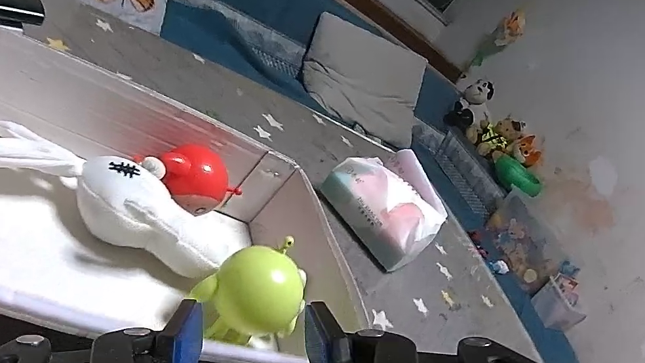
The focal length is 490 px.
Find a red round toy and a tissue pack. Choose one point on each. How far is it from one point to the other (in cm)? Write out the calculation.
Red round toy: at (196, 170), depth ≈ 31.5 cm
Tissue pack: at (383, 213), depth ≈ 48.3 cm
Offset in the image plane ≈ 17.1 cm
Depth offset = 48.3 - 31.5 = 16.8 cm
Distance = √(offset in the image plane² + depth offset²) = √(17.1² + 16.8²) = 24.0 cm
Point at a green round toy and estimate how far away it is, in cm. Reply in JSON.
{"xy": [262, 288], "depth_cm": 24.9}
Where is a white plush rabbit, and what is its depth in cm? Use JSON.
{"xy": [121, 206], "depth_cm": 26.5}
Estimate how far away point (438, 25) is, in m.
2.92
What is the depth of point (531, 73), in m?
2.31
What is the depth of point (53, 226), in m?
0.27
